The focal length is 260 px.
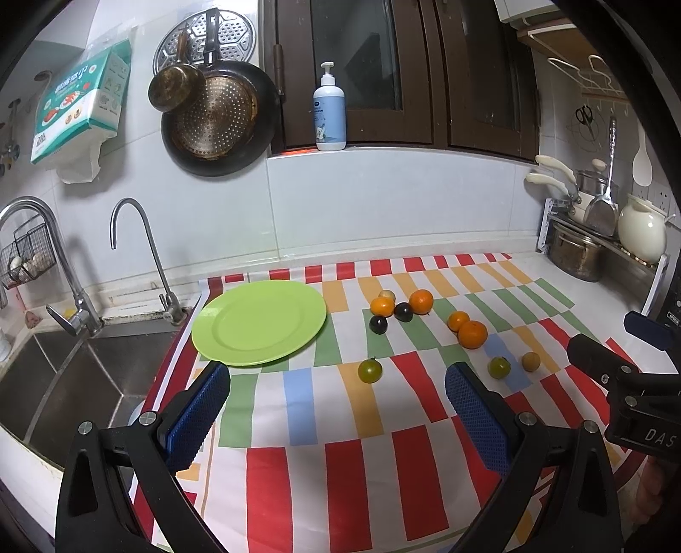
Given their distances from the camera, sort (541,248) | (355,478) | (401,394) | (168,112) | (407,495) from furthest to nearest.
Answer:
(541,248) → (168,112) → (401,394) → (355,478) → (407,495)

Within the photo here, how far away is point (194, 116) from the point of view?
32.0cm

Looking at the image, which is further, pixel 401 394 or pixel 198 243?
pixel 198 243

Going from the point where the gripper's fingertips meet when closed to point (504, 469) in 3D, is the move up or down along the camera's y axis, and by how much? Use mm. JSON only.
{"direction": "down", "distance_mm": 19}

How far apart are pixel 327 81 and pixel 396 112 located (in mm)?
173

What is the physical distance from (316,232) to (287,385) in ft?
1.032

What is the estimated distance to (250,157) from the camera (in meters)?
0.400

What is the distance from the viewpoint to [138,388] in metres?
0.302

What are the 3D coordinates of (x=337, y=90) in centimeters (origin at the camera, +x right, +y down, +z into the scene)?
(0.0, -36.7, 38.2)

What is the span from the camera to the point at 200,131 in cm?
33.7

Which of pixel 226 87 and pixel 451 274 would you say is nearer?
pixel 226 87

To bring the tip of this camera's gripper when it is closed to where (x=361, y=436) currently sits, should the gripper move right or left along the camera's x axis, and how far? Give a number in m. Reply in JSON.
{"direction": "right", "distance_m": 0.024}

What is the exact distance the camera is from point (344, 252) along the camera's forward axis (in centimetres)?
52.6

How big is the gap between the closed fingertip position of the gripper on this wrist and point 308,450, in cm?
15.4

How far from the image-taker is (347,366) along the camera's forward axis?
317mm

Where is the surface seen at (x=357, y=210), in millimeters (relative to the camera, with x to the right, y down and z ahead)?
(39, -155, 501)

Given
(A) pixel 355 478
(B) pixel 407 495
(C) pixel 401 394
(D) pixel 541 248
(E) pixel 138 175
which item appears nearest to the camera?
(B) pixel 407 495

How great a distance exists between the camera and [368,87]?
0.441 meters

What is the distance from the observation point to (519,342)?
1.035 feet

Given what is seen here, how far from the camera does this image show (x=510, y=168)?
1.608 feet

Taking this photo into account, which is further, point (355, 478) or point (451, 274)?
point (451, 274)

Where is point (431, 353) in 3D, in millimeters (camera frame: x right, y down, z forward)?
(125, 85, 324)

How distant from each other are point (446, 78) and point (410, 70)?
98 mm

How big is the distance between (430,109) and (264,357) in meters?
0.607

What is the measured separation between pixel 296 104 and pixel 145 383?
0.580 m

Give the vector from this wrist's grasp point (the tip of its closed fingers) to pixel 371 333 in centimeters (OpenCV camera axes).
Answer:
(4.9, 2.9, 23.9)

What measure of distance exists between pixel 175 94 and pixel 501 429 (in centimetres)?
49.2
